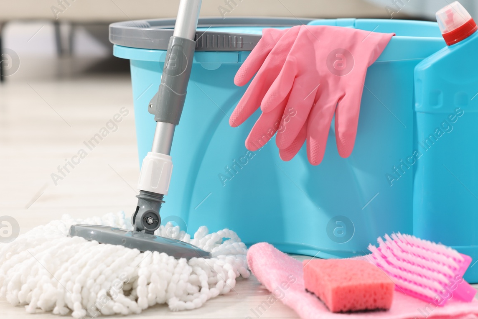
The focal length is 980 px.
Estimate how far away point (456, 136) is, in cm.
105.5
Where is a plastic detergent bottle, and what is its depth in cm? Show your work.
Position in the image: (457, 142)
Opposite edges: (455, 2), (465, 279)
Size in pixels = sqrt((465 - 455)^2 + (279 - 2)^2) = 277 px
Real size: about 29.9 cm
Distance = focal length * real size / size in pixels = 980 * 29.9 / 277 = 105.8 cm
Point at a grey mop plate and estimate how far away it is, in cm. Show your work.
Position in the image: (137, 240)
Opposite edges: (70, 228), (209, 253)
Size in pixels = sqrt((209 - 70)^2 + (253 - 228)^2) = 141 px
Real size: about 15.1 cm
Distance = focal length * real size / size in pixels = 980 * 15.1 / 141 = 105.0 cm
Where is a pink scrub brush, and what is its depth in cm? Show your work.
Position in the image: (423, 267)
Opposite edges: (369, 246), (476, 290)
Size in pixels = sqrt((476 - 369)^2 + (290 - 246)^2) = 116 px
Real size: about 11.9 cm
Distance = focal length * real size / size in pixels = 980 * 11.9 / 116 = 100.5 cm
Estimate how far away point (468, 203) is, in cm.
106.5
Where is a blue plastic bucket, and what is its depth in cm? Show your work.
Position in the image: (293, 184)
Opposite edges: (138, 146), (409, 154)
Size in pixels = sqrt((409 - 138)^2 + (154 - 146)^2) = 271 px
Real size: about 31.8 cm
Distance = focal length * real size / size in pixels = 980 * 31.8 / 271 = 115.0 cm
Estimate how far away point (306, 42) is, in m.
1.103
